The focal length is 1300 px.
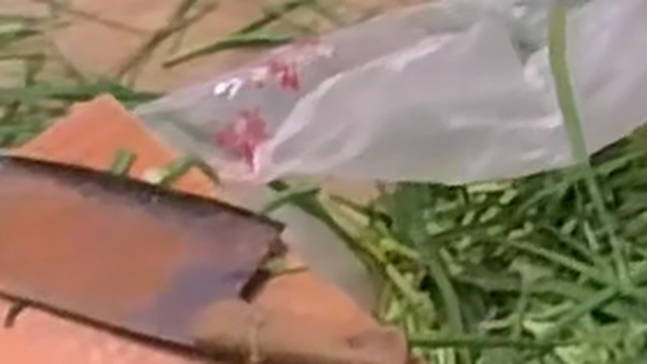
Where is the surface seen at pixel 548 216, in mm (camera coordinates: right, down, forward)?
(169, 26, 971)

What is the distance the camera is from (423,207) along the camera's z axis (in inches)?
40.76

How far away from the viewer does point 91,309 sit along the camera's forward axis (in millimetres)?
679

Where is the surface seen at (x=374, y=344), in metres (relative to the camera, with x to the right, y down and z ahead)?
(0.025, 0.078, 0.632)

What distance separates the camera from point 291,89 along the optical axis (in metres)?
0.895

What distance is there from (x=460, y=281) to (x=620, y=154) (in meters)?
0.157

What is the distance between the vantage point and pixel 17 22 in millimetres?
1244

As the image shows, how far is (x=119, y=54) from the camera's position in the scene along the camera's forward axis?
3.989 ft

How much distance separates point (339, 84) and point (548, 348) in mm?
229

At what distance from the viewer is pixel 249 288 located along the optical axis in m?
0.680

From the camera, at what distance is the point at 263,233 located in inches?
27.47

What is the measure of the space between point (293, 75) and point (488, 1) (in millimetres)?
203

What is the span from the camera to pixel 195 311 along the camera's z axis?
0.666 meters

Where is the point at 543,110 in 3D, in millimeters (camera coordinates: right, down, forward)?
(147, -48, 866)

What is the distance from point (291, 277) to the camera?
691mm
